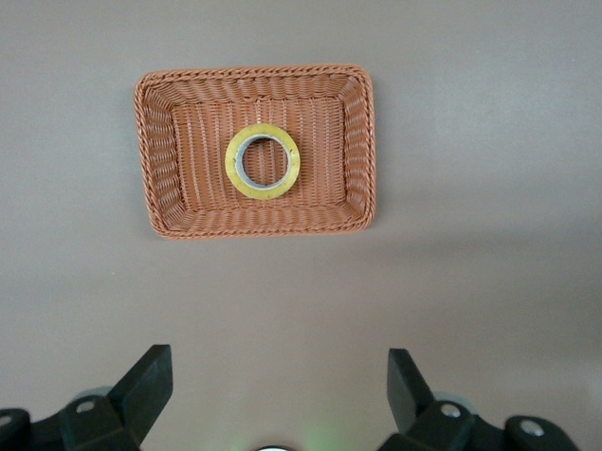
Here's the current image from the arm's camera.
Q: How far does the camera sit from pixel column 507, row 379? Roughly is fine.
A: 68 centimeters
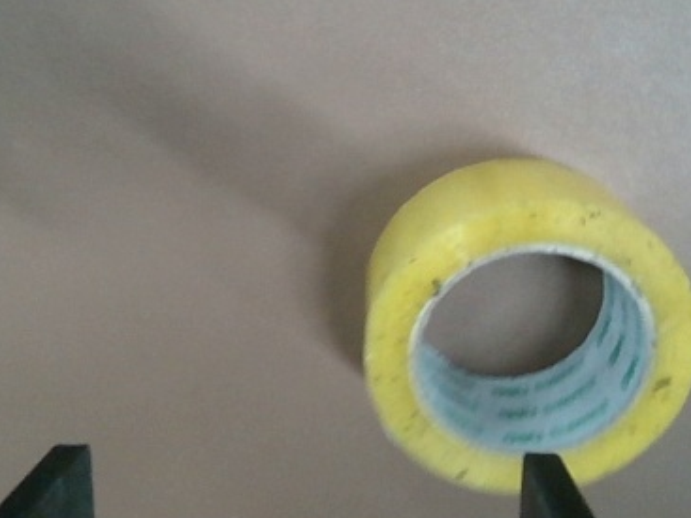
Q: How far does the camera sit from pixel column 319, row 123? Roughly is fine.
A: 26 centimeters
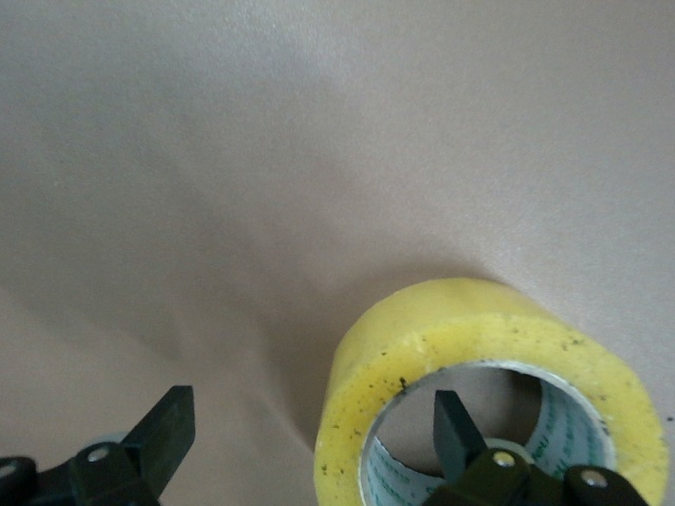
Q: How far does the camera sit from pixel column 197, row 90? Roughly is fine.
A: 16 centimeters
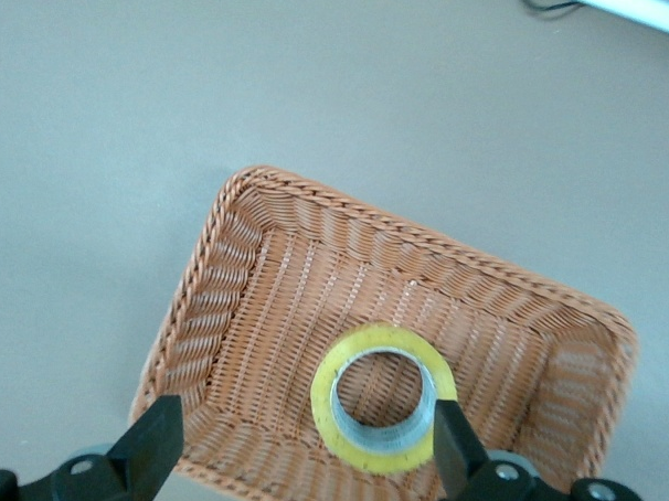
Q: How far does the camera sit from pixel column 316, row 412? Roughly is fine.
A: 33 centimeters
